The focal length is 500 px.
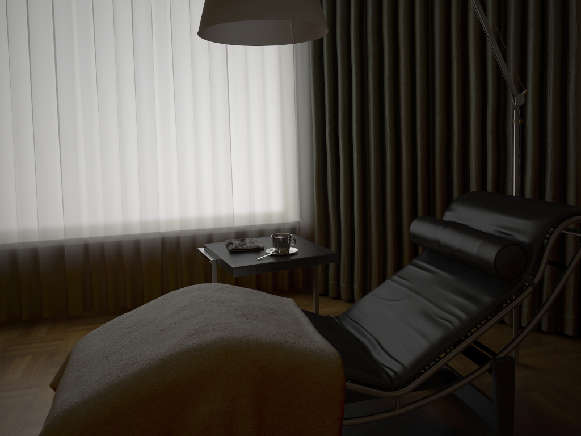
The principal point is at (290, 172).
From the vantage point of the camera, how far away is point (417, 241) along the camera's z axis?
6.78ft

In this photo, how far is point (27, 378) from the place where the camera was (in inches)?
89.1

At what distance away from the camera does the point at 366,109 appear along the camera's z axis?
3.06m

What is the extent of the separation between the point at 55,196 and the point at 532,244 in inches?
99.7

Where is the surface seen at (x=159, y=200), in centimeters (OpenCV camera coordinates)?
(-81, 17, 310)

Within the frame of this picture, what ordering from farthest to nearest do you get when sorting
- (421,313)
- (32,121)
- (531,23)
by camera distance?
(32,121) > (531,23) > (421,313)

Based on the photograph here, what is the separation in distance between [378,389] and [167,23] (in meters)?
2.39

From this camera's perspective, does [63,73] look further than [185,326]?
Yes

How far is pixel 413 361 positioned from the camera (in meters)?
1.55

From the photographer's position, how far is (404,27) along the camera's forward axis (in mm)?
2846

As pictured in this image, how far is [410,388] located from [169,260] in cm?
195

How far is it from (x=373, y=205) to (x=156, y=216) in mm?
1316

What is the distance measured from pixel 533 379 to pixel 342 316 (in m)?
0.88

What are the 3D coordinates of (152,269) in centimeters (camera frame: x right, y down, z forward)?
(-85, 59, 308)

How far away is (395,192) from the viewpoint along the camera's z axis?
9.69 ft

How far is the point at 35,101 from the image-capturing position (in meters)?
2.84

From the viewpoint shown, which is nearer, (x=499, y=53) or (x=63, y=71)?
(x=499, y=53)

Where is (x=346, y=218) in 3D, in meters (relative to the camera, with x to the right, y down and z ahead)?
(0.35, 0.28, 3.10)

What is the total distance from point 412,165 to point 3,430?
2303 millimetres

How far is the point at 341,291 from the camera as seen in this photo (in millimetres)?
3157

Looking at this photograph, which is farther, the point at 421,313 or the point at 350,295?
the point at 350,295

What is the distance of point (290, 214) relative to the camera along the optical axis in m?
3.31

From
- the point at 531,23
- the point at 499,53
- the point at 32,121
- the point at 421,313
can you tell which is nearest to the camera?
the point at 421,313
